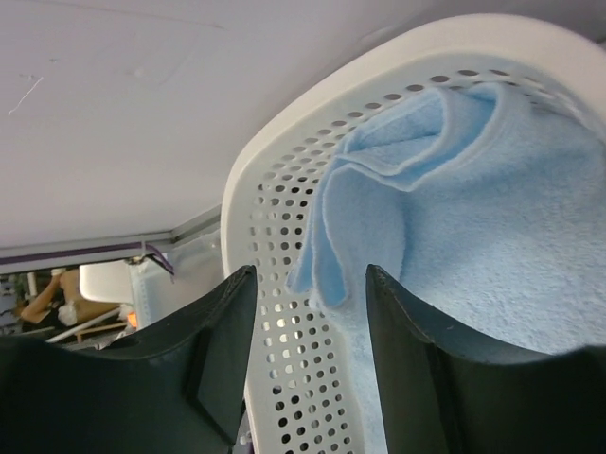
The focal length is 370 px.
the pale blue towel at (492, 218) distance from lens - 17.7 cm.
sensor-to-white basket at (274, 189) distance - 25.9 cm.
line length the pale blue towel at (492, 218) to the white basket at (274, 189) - 14.1 cm.
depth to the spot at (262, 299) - 27.2 cm.
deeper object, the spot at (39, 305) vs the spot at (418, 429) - The spot at (39, 305).
